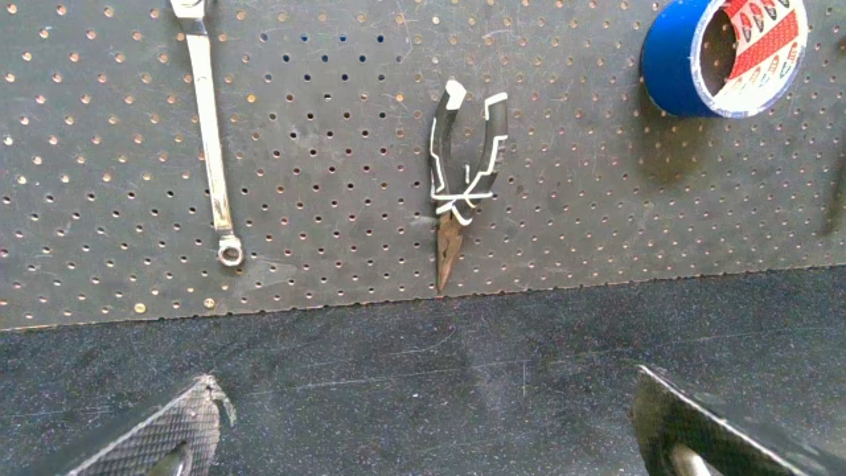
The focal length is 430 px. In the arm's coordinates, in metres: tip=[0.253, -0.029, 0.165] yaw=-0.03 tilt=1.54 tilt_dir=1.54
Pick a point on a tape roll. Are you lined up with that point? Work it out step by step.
Tape roll: at (768, 20)
Spot straight below the gripper: below the picture
Gap right in the picture ≈ 0.226 m
Gap up in the picture ≈ 0.283 m
Picture right, in the arm's axes = (cos(yaw), sin(yaw)) = (cos(-0.03), sin(-0.03)) = (1.000, -0.030)
Picture up, in the arm's axes = (-sin(yaw), cos(yaw)) = (0.030, 1.000)
Move = gap right · picture right + gap up · picture up = 0.226 · (1.000, -0.030) + 0.283 · (0.030, 1.000) = (0.234, 0.276) m
Goal = tip + move = (0.253, -0.029) + (0.234, 0.276) = (0.487, 0.247) m
Distance to move = √(0.234² + 0.276²) = 0.362 m
Lined up (within 0.02 m)? 0.362 ≥ 0.02, so no
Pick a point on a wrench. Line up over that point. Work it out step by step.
Wrench: at (225, 229)
Spot straight below the gripper: below the picture
Gap right in the picture ≈ -0.153 m
Gap up in the picture ≈ 0.210 m
Picture right, in the arm's axes = (cos(yaw), sin(yaw)) = (cos(-0.03), sin(-0.03)) = (1.000, -0.030)
Picture up, in the arm's axes = (-sin(yaw), cos(yaw)) = (0.030, 1.000)
Move = gap right · picture right + gap up · picture up = -0.153 · (1.000, -0.030) + 0.210 · (0.030, 1.000) = (-0.147, 0.215) m
Goal = tip + move = (0.253, -0.029) + (-0.147, 0.215) = (0.106, 0.186) m
Distance to move = √((-0.147)² + 0.215²) = 0.260 m
Lined up already (within 0.02 m)? 0.260 ≥ 0.02, so no
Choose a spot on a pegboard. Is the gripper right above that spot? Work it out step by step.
Pegboard: at (648, 196)
Spot straight below the gripper: below the picture
Gap right in the picture ≈ 0.190 m
Gap up in the picture ≈ 0.295 m
Picture right, in the arm's axes = (cos(yaw), sin(yaw)) = (cos(-0.03), sin(-0.03)) = (1.000, -0.030)
Picture up, in the arm's axes = (-sin(yaw), cos(yaw)) = (0.030, 1.000)
Move = gap right · picture right + gap up · picture up = 0.190 · (1.000, -0.030) + 0.295 · (0.030, 1.000) = (0.199, 0.289) m
Goal = tip + move = (0.253, -0.029) + (0.199, 0.289) = (0.452, 0.260) m
Distance to move = √(0.199² + 0.289²) = 0.351 m
Lined up (within 0.02 m)? 0.351 ≥ 0.02, so no
